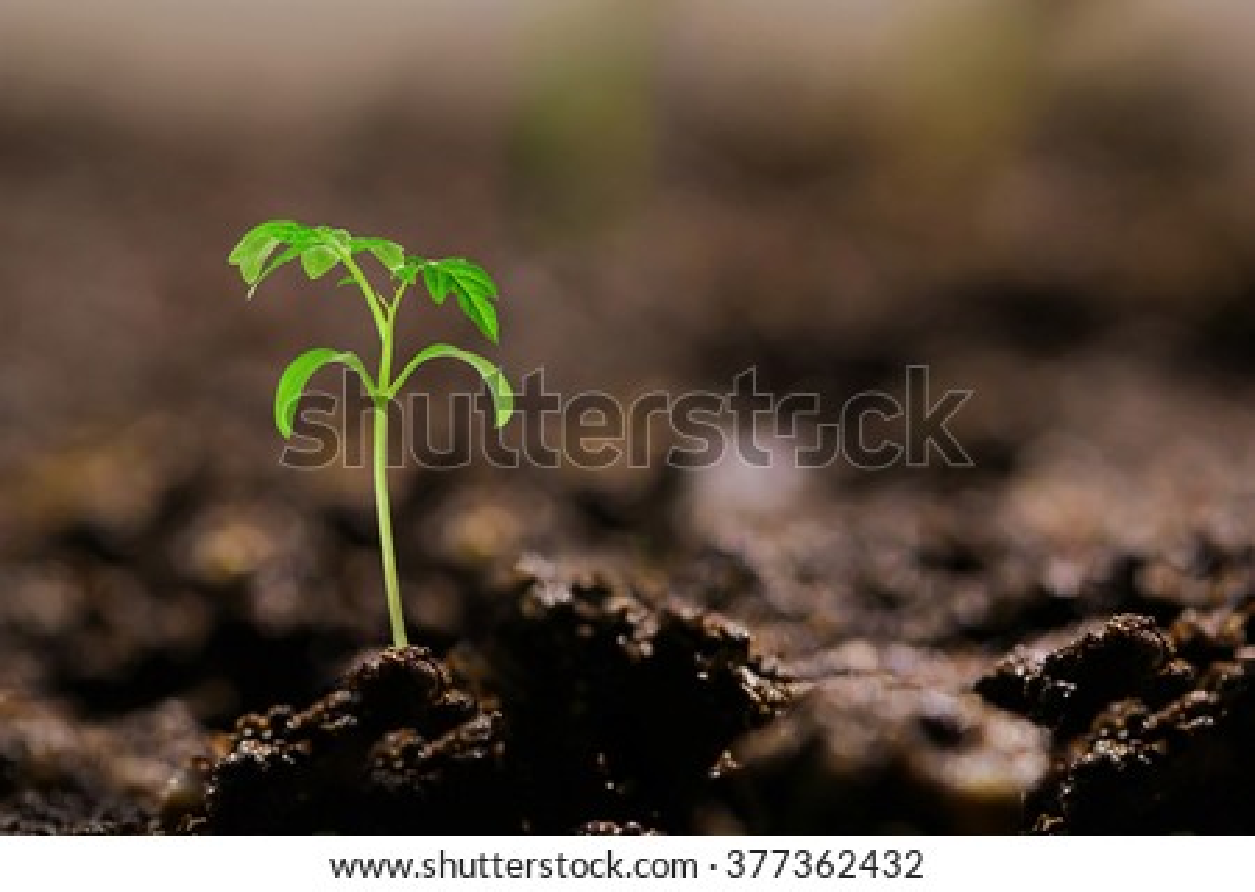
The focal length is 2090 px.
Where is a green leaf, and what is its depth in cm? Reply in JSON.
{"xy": [478, 366], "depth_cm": 30.2}
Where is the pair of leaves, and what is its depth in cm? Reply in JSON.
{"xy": [380, 249], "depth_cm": 29.5}
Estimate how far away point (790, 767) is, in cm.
26.6
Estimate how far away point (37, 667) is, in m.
0.384
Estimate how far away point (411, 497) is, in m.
0.443
